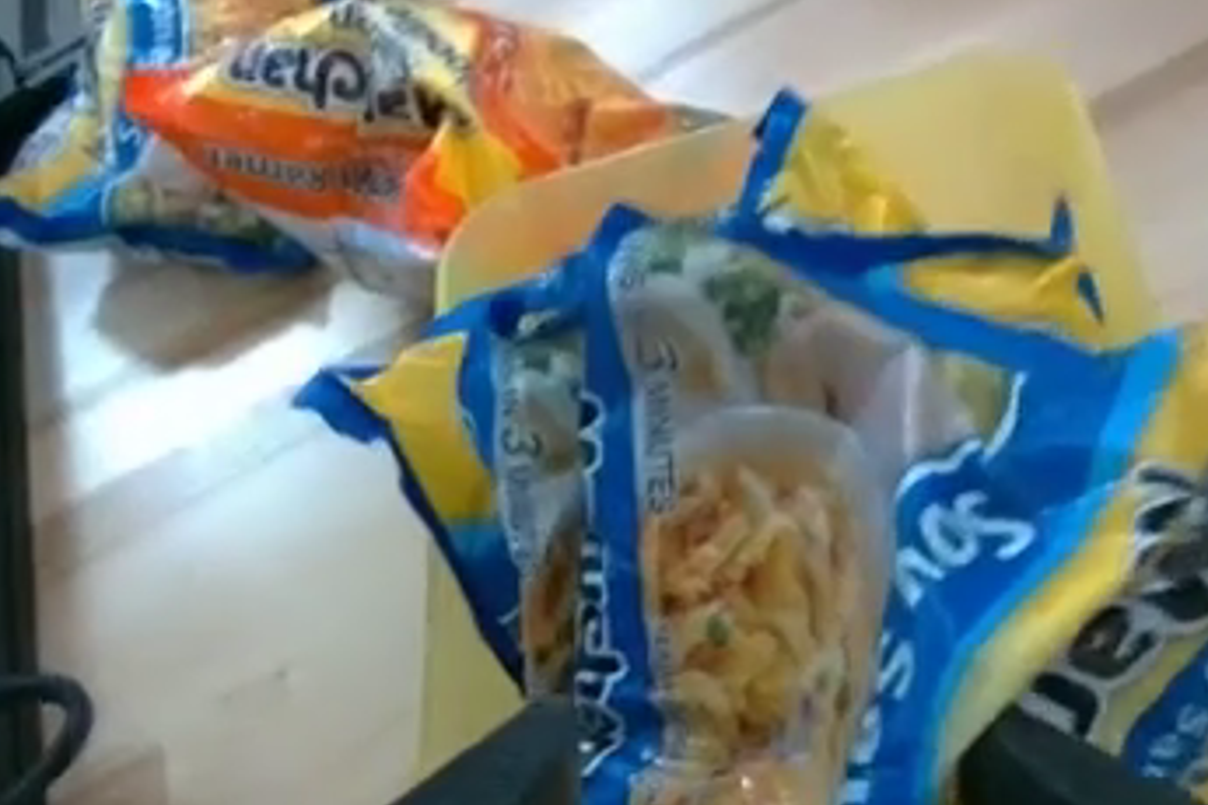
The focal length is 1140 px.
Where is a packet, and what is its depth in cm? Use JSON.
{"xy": [390, 106], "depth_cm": 27.3}
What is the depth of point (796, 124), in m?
0.21
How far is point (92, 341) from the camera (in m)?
0.37
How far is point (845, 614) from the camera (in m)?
0.12
